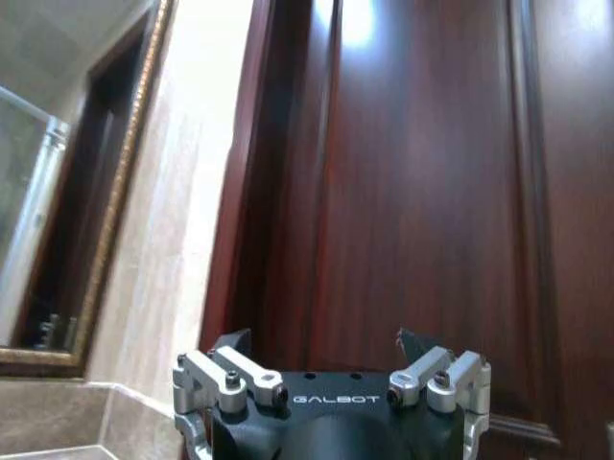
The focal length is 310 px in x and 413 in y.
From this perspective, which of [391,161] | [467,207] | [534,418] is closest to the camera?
[534,418]

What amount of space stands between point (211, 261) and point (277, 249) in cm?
15.3

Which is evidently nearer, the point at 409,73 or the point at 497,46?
the point at 497,46

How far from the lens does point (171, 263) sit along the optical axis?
879 mm

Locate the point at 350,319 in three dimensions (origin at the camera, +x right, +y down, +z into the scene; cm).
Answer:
(7.6, 12.1, 60.3)

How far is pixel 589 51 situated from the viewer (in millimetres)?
467

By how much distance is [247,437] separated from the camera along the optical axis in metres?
0.11

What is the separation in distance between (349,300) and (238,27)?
77.4cm

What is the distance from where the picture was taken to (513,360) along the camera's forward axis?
0.43 m

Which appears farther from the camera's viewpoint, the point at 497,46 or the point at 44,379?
the point at 44,379

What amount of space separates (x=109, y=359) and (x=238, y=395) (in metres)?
0.93

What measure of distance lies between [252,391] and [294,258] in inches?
23.25

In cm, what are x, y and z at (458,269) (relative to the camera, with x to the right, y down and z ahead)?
(23.9, 4.2, 51.0)

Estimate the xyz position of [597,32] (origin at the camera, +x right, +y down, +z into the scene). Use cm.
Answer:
(42.2, -22.5, 46.6)

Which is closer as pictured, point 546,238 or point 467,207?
point 546,238

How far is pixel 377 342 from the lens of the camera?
22.07 inches

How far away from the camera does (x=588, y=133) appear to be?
17.50 inches

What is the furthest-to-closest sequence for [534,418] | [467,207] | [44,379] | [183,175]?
[183,175] > [44,379] > [467,207] > [534,418]

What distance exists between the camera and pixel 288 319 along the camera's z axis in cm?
68.9

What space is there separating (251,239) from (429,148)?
401mm

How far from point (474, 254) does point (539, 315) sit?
107mm

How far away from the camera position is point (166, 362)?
30.24 inches

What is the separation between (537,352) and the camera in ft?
1.38
